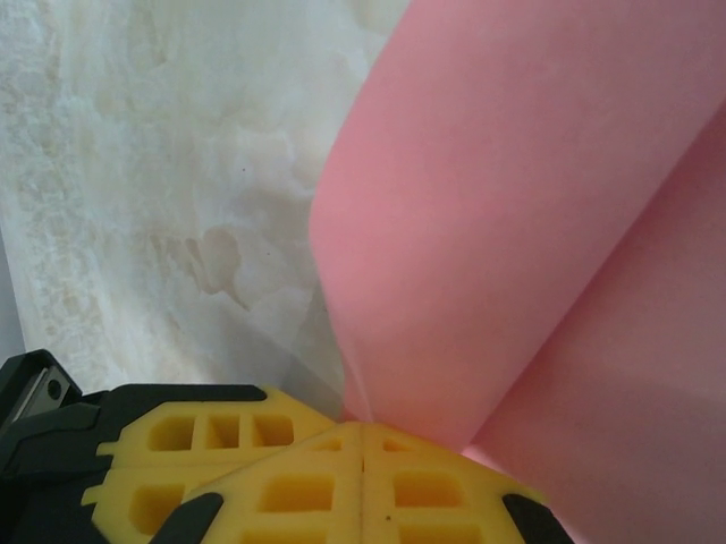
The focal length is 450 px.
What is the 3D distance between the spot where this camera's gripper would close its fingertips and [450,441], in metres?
0.02

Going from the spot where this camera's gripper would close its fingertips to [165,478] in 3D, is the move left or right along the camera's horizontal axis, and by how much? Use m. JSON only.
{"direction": "left", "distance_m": 0.042}

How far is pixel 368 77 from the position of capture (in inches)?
3.81

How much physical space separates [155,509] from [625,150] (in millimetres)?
110

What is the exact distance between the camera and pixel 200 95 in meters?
0.15

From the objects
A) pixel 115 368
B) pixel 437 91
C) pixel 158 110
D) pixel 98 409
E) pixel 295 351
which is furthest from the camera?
pixel 115 368

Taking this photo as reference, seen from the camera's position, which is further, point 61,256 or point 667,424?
point 61,256

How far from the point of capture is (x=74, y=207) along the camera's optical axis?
0.28m

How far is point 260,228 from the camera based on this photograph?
137mm

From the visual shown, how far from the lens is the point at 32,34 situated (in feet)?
0.87

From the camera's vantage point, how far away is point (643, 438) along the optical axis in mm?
73

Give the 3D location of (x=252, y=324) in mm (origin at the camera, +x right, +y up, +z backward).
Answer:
(-38, -16, -151)

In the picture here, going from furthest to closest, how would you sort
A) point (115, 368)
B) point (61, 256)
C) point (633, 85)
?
point (61, 256), point (115, 368), point (633, 85)

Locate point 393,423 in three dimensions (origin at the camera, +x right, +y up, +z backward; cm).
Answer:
(0.7, -3.7, -11.2)

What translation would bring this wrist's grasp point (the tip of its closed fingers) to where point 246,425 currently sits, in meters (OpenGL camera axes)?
(-0.029, -0.001, -0.014)

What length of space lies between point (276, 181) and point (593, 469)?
102 mm

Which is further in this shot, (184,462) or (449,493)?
(184,462)

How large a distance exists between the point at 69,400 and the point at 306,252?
8.2 cm

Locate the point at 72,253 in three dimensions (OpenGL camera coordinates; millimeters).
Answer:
(-197, 16, -299)

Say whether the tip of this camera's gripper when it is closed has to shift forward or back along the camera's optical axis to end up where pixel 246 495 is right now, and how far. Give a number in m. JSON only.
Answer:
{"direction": "back", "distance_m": 0.030}

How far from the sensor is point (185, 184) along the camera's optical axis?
16.6 centimetres

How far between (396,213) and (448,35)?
0.04m

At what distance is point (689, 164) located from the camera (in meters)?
0.06

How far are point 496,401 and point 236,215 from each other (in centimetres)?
9.8

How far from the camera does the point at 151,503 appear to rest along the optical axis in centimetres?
9.1

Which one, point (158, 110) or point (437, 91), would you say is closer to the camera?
point (437, 91)

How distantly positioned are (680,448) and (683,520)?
0.041ft
